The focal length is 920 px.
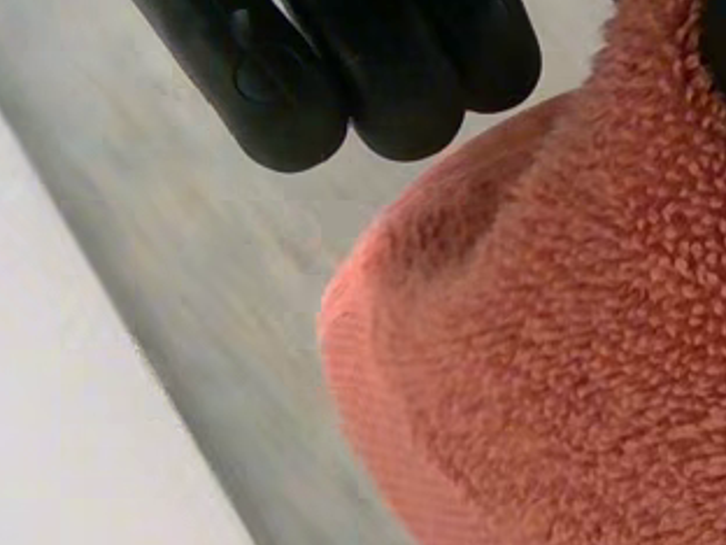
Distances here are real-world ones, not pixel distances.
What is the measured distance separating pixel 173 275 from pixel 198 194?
0.053 meters

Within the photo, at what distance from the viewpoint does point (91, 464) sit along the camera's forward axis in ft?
1.868

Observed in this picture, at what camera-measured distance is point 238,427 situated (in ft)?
1.870

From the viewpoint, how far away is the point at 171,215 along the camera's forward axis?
1.973 ft

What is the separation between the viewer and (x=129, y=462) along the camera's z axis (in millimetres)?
574

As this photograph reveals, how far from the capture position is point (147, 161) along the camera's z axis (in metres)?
0.611

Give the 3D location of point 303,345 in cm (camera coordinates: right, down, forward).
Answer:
(-3.3, 4.2, 56.0)

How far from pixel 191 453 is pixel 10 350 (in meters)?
0.123

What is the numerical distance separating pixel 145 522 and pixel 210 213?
183 mm

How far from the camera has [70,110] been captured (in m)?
0.635

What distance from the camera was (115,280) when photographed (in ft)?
2.011

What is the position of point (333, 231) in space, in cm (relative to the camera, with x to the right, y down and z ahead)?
(-1.6, -2.5, 56.2)

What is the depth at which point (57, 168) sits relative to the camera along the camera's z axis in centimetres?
63.5

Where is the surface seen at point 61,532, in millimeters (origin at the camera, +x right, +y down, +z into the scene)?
(-162, 140, 551)

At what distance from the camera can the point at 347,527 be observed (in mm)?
537

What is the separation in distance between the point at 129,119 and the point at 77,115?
3.9 centimetres
